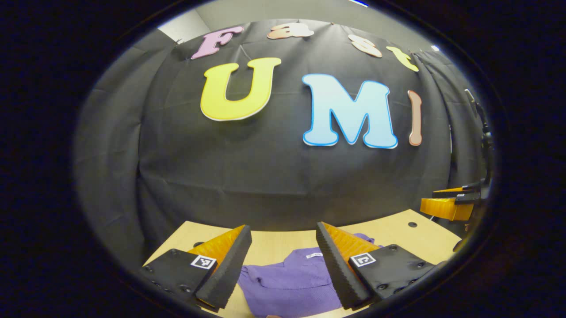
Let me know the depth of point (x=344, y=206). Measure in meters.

about 0.511 m

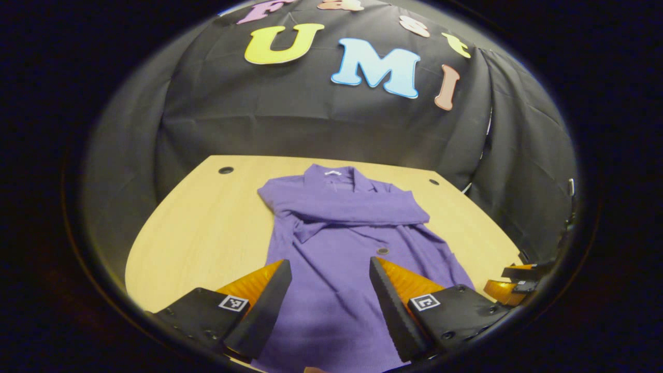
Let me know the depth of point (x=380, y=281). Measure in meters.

about 0.103 m

